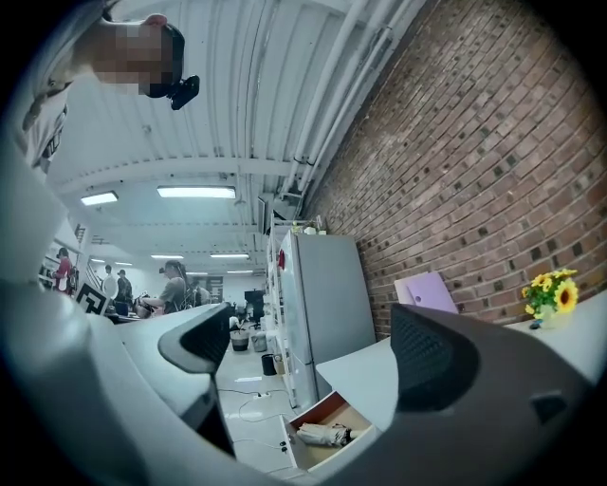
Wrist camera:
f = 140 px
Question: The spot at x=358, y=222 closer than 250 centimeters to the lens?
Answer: Yes

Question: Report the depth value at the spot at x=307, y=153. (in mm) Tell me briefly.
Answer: From where the picture was taken, the spot at x=307, y=153 is about 1660 millimeters away.

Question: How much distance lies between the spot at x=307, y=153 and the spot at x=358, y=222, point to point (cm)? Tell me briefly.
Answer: Measured point to point, the spot at x=307, y=153 and the spot at x=358, y=222 are 110.5 centimeters apart.

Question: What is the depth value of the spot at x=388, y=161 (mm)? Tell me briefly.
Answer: The z-distance from the camera to the spot at x=388, y=161 is 876 millimeters.

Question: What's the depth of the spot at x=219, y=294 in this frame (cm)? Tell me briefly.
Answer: The z-distance from the camera to the spot at x=219, y=294 is 437.1 centimeters.

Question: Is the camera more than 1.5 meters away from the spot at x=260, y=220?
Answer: Yes

